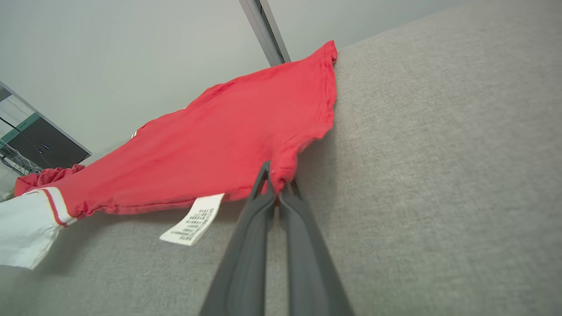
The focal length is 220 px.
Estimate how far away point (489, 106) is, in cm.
14.4
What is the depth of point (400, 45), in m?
0.253
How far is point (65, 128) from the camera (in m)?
0.889
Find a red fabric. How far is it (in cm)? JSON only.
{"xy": [194, 156], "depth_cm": 22.5}
